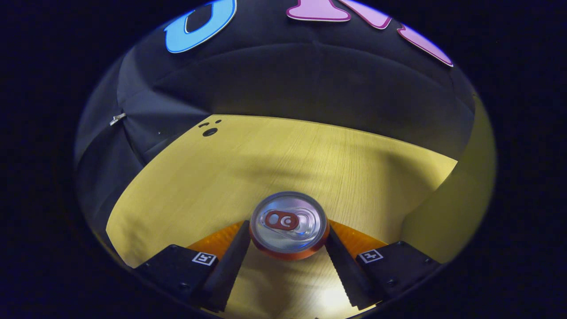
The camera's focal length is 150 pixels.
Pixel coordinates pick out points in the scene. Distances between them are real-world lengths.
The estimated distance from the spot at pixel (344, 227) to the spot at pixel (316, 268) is 4 in.
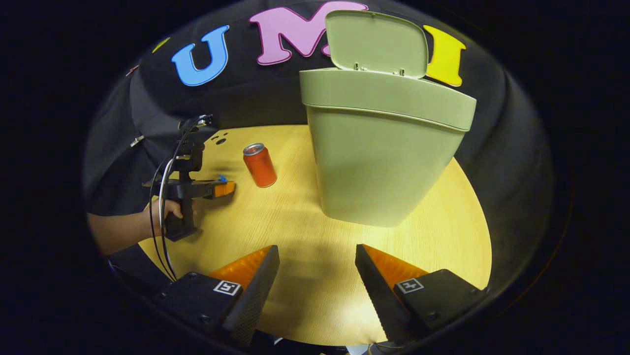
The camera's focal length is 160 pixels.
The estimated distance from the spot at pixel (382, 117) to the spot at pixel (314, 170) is 12 in.
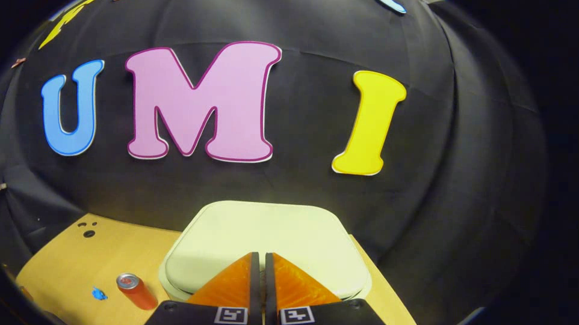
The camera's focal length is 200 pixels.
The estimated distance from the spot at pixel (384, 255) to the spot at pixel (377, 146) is 23 in.
